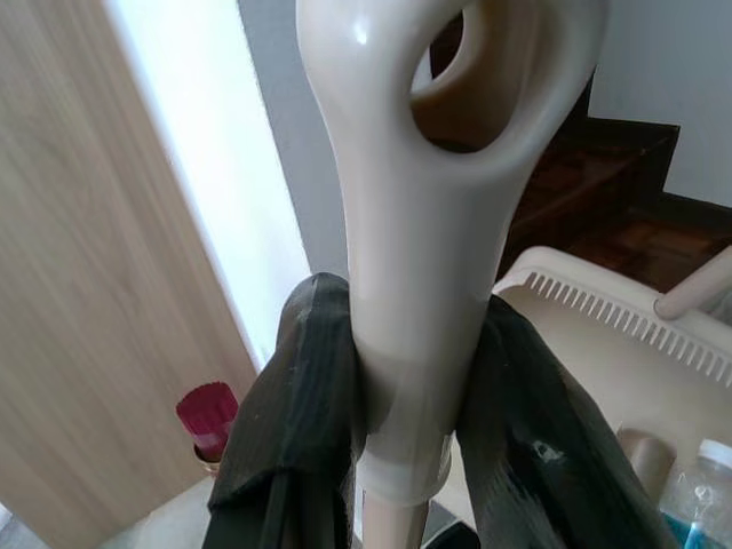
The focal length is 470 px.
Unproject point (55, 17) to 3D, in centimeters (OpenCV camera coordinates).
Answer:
(-38.8, -31.7, 58.4)

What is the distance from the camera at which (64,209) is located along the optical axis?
2.192ft

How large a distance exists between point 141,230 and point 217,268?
0.13 meters

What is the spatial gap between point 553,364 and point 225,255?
2.163 ft

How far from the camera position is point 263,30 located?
0.938 ft

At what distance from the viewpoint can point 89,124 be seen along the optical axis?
0.65m

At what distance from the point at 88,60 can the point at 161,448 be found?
692mm

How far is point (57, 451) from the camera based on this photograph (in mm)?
805

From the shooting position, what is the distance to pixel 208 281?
0.83 metres

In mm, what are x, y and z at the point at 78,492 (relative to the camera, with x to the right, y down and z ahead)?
(-527, 404, 850)

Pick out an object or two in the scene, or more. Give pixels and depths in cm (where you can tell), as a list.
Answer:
- cream dustpan (595,331)
- beige brush handle (422,229): 5.9 cm

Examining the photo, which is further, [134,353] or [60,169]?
[134,353]

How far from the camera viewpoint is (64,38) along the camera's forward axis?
0.60m

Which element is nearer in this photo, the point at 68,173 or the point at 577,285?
the point at 577,285

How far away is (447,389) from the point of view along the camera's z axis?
7.6cm

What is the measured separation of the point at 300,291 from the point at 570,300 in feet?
1.21

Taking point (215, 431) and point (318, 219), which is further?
point (215, 431)

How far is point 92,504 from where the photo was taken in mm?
873
